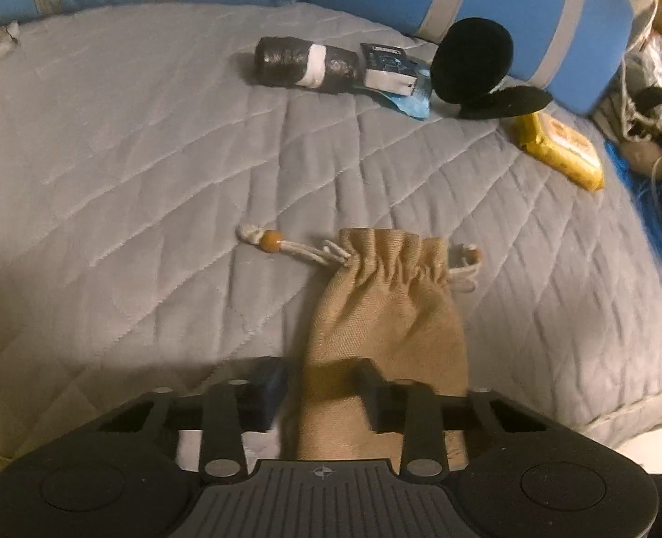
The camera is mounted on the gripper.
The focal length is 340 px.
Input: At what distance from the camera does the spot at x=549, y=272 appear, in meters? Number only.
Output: 0.248
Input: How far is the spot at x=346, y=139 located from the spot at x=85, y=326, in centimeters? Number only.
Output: 22.1
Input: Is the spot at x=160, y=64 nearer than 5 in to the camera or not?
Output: No
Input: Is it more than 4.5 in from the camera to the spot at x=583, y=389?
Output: Yes
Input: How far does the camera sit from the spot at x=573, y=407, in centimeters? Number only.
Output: 20.3
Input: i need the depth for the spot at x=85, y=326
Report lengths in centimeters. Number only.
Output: 14.0
